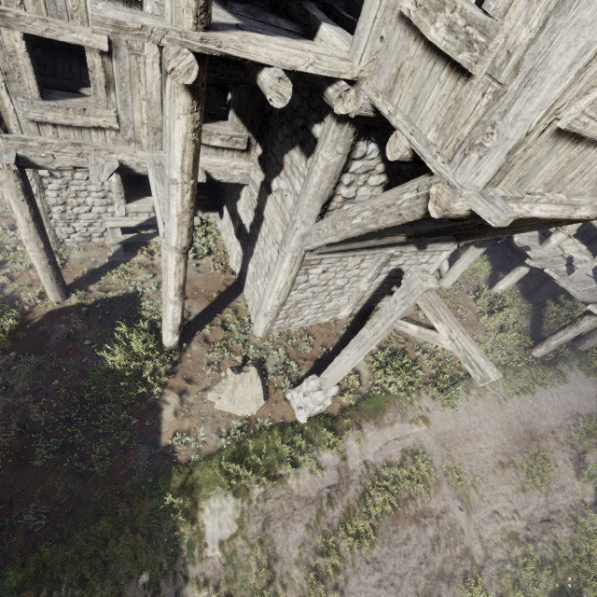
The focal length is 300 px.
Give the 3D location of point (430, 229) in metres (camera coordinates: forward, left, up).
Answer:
(5.37, -2.38, 1.25)

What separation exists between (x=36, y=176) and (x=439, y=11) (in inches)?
364

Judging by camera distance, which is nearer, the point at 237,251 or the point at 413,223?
the point at 413,223

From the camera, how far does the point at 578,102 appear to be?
98.6 inches

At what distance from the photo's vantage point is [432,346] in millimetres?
9398

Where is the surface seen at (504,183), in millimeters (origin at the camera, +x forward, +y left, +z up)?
(3061, -2109, 1181)

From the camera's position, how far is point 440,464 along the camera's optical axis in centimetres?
706

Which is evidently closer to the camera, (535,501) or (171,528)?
(171,528)

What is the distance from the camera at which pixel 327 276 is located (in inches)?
283

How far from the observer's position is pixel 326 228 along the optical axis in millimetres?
4934

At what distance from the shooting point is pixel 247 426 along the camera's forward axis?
6836 mm

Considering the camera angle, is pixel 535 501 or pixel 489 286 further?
pixel 489 286

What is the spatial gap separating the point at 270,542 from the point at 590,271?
12.3 m

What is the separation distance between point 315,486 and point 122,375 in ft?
16.4

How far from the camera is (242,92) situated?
5734 millimetres

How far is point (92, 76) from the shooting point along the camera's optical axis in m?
4.81

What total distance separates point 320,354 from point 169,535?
193 inches

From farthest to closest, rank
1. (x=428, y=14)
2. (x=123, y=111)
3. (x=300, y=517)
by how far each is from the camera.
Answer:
1. (x=300, y=517)
2. (x=123, y=111)
3. (x=428, y=14)

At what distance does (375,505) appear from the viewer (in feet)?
20.2

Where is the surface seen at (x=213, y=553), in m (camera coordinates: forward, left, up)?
(5.28, 1.51, -4.51)

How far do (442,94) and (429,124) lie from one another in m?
0.27

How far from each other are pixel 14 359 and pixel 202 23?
8148 millimetres

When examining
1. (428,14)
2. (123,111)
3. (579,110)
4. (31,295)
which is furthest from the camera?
(31,295)
